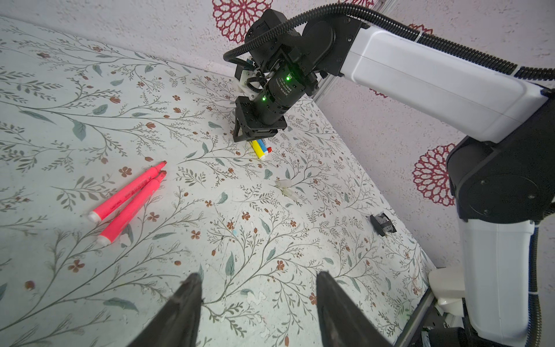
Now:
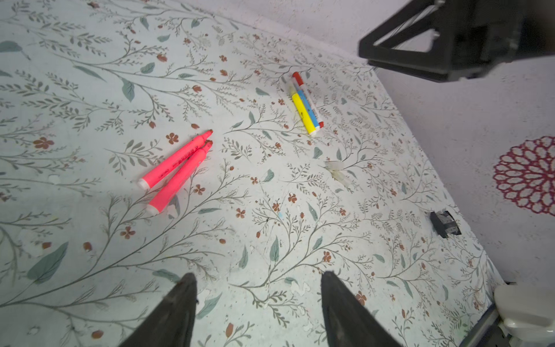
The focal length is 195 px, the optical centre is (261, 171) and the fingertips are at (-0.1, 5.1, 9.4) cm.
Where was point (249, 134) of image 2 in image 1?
[203, 162]
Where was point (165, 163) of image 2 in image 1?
[117, 195]
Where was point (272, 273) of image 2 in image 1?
[228, 287]
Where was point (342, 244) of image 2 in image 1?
[294, 252]
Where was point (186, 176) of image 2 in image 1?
[139, 205]
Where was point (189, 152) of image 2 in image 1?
[142, 183]
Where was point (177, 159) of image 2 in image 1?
[130, 190]
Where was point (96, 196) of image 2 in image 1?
[41, 234]
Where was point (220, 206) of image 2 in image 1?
[174, 231]
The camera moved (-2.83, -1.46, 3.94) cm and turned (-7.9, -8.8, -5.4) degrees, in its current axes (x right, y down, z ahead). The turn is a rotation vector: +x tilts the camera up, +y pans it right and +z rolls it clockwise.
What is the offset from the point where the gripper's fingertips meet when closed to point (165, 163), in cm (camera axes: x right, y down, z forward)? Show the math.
Same point in image 1: (117, 195)
Lens distortion: small
With the camera's turn undone = (117, 195) rotated by (7.9, 8.8, 5.4) degrees = (159, 156)
Disparity in y = 156 − 163 = -7 px, too small to triangulate
Estimated depth ≈ 24.2 cm
Right of the camera = (x − centre x) × depth ÷ focal length = (165 − 261) × 24.2 ÷ 195 = -11.9 cm
Down from the camera = (y − centre y) × depth ÷ focal length = (163 − 171) × 24.2 ÷ 195 = -1.0 cm
From the fingertips = (right, down, depth) − fingertips = (-11.9, -1.0, 24.2) − (-0.1, 5.1, 9.4) = (-11.8, -6.1, 14.8) cm
Would the fingertips close on that exact spot? no
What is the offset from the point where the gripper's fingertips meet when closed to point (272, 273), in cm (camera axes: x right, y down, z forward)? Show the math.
Same point in image 1: (228, 287)
Lens distortion: small, but non-square pixels can throw off triangulation
Estimated depth ≈ 25.0 cm
Right of the camera ≈ 1.5 cm
Down from the camera ≈ 12.3 cm
From the fingertips = (right, down, depth) − fingertips = (1.5, 12.3, 25.0) − (-0.1, 5.1, 9.4) = (1.6, 7.2, 15.6) cm
Would the fingertips close on that exact spot? no
